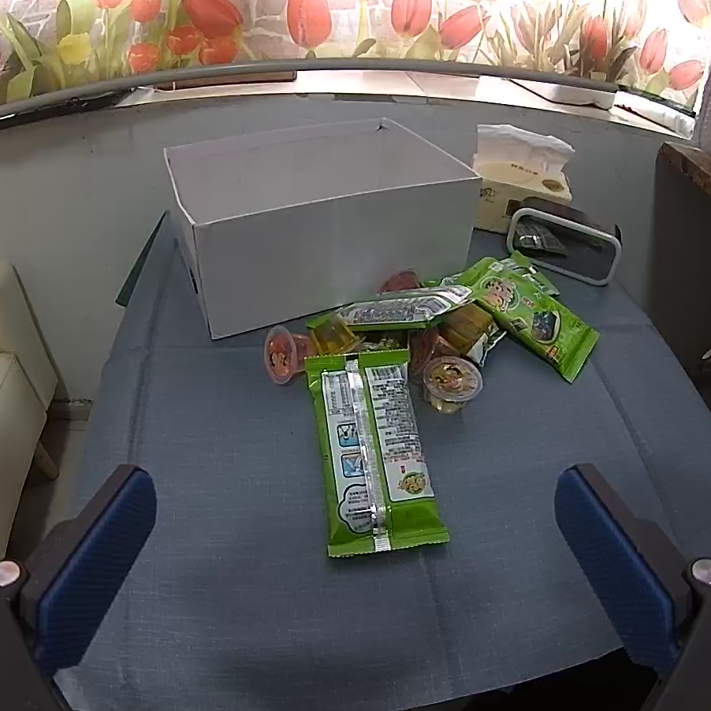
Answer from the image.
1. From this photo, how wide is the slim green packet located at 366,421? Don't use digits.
Seven centimetres.
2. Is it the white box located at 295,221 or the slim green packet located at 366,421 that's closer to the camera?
The slim green packet.
